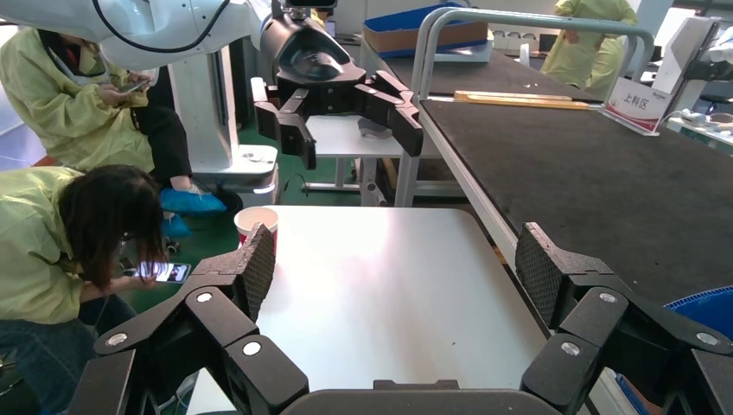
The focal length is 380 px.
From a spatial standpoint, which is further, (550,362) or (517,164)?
(517,164)

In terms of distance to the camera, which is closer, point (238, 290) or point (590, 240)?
point (238, 290)

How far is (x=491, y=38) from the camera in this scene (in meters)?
1.749

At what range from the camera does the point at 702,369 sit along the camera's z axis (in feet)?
0.254

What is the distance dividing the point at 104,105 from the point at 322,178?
4.857 ft

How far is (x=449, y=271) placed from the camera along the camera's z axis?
2.631 feet

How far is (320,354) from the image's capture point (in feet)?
1.973

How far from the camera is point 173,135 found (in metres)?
1.655

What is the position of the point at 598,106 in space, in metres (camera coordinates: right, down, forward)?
(0.740, -0.338, 1.205)

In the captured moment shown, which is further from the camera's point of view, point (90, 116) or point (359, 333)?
point (90, 116)

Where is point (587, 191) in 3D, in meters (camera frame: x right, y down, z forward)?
(0.411, -0.038, 0.705)

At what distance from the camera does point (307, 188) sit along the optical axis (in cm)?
258.6

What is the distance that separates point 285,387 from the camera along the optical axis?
0.235ft

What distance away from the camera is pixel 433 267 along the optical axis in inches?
31.68

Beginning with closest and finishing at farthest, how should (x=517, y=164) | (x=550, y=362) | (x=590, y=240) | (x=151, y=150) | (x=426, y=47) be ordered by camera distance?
1. (x=550, y=362)
2. (x=590, y=240)
3. (x=517, y=164)
4. (x=426, y=47)
5. (x=151, y=150)

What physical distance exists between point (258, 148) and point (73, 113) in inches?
43.15

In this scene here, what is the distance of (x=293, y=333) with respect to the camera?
2.092 feet

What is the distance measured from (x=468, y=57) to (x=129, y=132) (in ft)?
4.960

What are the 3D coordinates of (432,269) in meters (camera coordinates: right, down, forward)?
(0.135, 0.123, 0.803)

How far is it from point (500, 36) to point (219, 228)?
12.005 ft

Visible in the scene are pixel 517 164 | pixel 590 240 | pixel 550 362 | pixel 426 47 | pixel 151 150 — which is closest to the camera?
pixel 550 362

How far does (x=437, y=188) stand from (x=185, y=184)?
106.5 cm

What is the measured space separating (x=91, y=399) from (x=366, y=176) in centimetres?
160.9
